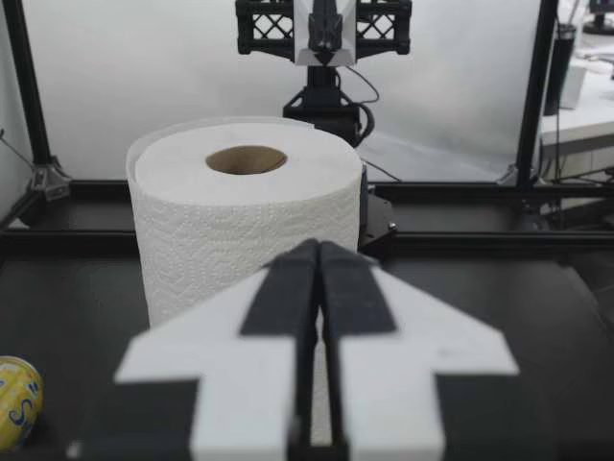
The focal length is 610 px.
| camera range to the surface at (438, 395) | 61 millimeters |
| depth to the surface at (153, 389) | 63 millimeters |
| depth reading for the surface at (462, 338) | 71 millimeters |
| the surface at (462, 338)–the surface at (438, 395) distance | 12 millimeters |
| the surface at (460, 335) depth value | 72 millimeters |
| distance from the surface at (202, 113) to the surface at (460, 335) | 782 millimeters |
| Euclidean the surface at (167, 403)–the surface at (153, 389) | 3 millimeters |
